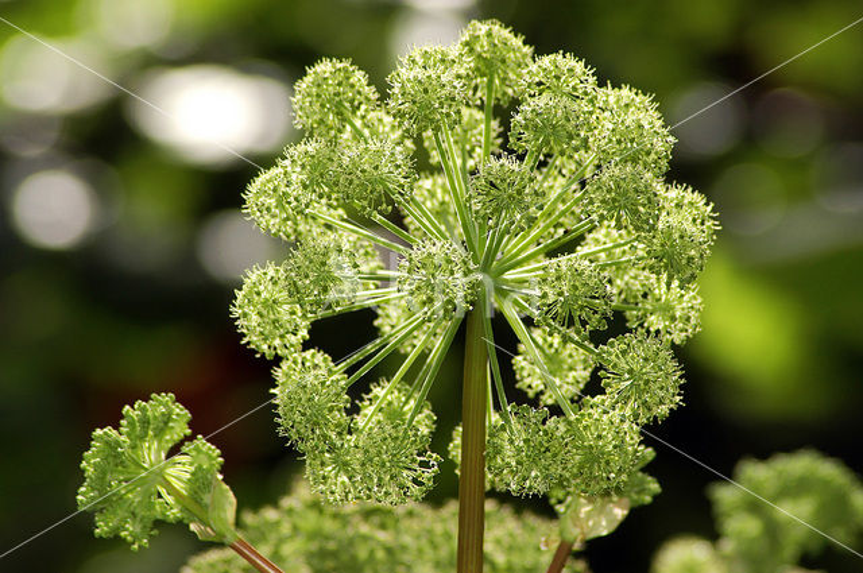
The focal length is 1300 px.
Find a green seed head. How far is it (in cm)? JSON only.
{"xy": [270, 313], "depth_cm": 39.5}
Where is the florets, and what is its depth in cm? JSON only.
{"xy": [480, 259], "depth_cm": 38.8}
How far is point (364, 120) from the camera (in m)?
0.42
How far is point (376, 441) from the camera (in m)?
0.38
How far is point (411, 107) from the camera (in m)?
0.40
